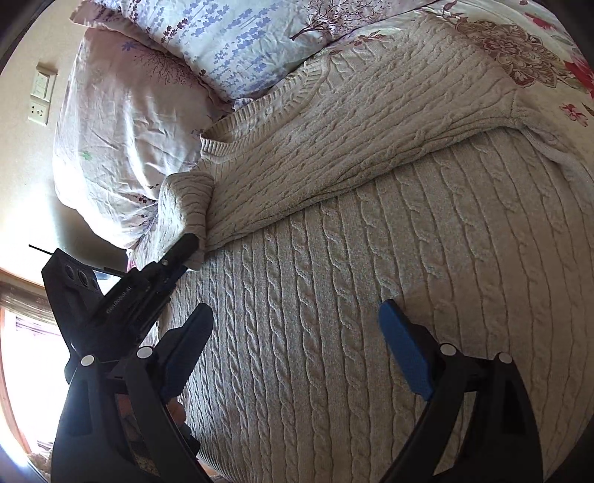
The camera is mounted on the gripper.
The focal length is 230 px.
Weighing point x=365, y=275 against point x=241, y=206 for camera distance, the nearer is point x=365, y=275.
From where the picture was taken, point x=135, y=274 is about 13.2 centimeters away.
The depth at point x=358, y=252 is 13.0 centimeters.
Along the camera's viewing axis, point x=453, y=113 is 9.2 centimeters out.
Between point x=225, y=234 and point x=453, y=113, the distance is 20.4 centimeters.
The distance from the camera to point x=225, y=234 is 20.5 centimeters.
